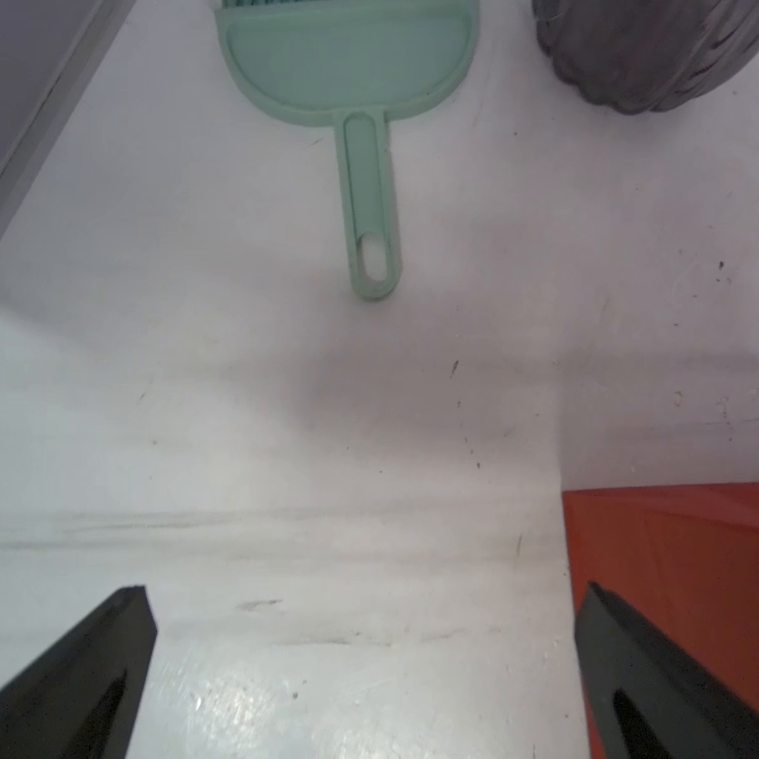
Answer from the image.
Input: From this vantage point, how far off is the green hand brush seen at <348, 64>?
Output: Maybe 0.198 metres.
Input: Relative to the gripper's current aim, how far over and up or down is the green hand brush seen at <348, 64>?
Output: 0.015 metres left and 0.119 metres up to line up with the green hand brush seen at <348, 64>.
